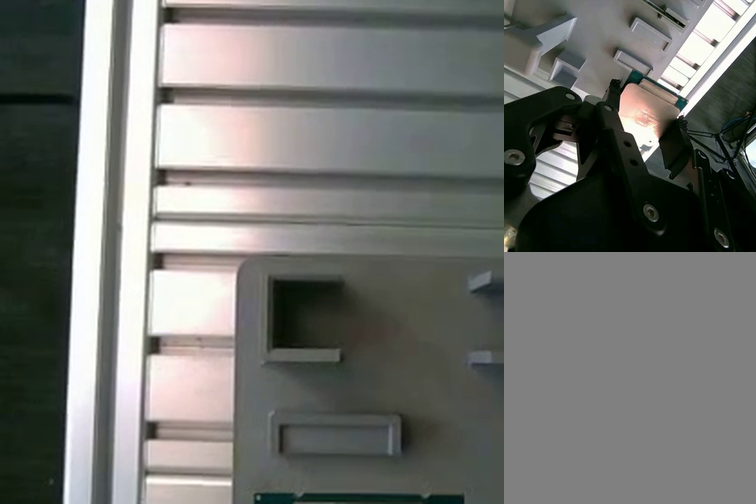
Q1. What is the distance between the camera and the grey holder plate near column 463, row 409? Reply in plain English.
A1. That's 317 mm.

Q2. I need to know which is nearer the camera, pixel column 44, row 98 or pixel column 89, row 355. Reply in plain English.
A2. It's pixel column 89, row 355.

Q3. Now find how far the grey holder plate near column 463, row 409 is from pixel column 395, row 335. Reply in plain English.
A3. They're about 46 mm apart.

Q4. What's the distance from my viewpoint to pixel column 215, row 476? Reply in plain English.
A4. The camera is 331 mm from pixel column 215, row 476.

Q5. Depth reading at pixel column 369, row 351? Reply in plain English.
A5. It's 324 mm away.

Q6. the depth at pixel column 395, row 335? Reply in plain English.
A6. Depth: 324 mm.

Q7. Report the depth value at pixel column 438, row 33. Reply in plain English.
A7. It's about 348 mm away.

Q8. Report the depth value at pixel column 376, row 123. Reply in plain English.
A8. 345 mm from the camera.

